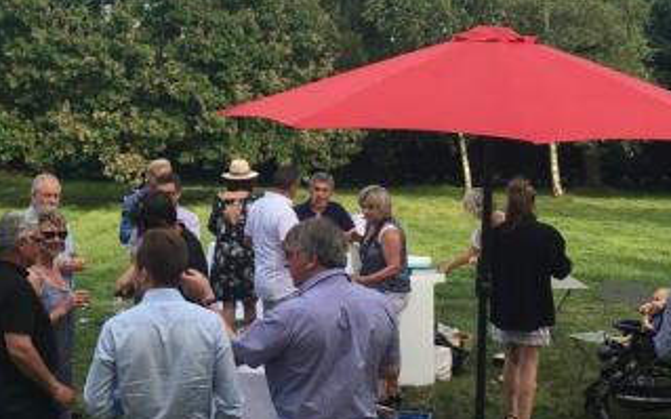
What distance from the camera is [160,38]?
2595 cm

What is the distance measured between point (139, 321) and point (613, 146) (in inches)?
1323

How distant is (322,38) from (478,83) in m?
23.2

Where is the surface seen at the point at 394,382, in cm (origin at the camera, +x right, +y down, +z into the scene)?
(24, 74, 454)

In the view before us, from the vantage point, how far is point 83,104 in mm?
25043

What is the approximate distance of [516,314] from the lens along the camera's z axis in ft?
22.5

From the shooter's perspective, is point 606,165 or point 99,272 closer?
point 99,272

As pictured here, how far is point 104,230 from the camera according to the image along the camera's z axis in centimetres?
2055

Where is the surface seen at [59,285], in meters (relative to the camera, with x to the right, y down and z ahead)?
(-1.53, 0.42, 5.54)

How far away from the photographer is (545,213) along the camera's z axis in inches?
992

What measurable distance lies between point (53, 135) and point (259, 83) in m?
5.48

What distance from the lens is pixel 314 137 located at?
27209 mm

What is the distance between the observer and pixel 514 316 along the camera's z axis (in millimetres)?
6869

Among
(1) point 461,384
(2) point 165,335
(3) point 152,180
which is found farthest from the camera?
(1) point 461,384

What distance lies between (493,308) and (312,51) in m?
21.2

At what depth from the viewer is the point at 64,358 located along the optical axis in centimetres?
599

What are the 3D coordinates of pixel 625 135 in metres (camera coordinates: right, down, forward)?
(1.26, -0.33, 4.67)

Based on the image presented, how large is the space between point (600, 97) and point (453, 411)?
3792 millimetres

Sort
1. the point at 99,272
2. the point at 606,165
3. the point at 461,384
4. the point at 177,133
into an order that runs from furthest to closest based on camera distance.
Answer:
the point at 606,165 → the point at 177,133 → the point at 99,272 → the point at 461,384

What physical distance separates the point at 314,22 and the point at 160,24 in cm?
436

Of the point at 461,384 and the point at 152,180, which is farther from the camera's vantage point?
the point at 461,384

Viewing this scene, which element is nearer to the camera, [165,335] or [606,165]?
[165,335]

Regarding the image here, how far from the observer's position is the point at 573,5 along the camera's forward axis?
29666 mm
